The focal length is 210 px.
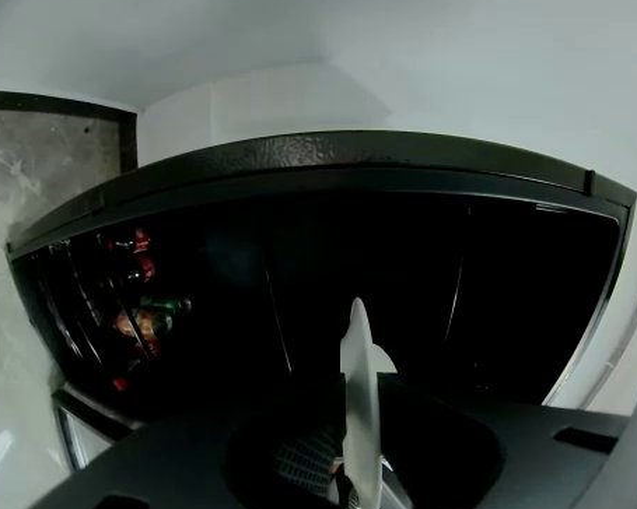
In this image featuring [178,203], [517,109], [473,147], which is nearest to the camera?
[473,147]

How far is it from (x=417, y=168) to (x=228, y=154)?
103 mm

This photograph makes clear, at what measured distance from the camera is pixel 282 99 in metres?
0.470

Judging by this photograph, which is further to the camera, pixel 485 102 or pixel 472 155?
pixel 485 102

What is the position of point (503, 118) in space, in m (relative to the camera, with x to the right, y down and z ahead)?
(0.481, -0.397, 0.391)

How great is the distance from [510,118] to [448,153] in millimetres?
629

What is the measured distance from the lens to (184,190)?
122mm

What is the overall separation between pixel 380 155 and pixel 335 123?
1.505 ft

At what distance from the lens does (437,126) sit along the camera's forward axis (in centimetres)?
43.9

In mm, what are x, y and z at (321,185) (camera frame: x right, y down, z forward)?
(1, -37, 110)

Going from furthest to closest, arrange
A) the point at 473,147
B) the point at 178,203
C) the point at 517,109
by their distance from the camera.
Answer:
the point at 517,109 → the point at 178,203 → the point at 473,147

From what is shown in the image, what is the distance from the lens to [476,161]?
93 mm

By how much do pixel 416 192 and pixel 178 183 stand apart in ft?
0.459

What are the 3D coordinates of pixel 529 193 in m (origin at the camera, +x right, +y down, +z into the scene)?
(0.131, -0.043, 0.092)

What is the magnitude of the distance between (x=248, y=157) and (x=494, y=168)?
13.9cm

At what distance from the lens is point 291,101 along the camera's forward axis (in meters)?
0.468

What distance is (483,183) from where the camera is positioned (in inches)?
3.75

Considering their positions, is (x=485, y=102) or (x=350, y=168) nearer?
(x=350, y=168)

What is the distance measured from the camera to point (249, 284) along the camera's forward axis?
1.546ft

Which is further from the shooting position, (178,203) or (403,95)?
(403,95)

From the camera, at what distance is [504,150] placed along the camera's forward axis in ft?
0.286

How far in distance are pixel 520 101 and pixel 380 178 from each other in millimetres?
704

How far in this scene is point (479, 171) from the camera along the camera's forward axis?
9.4 centimetres
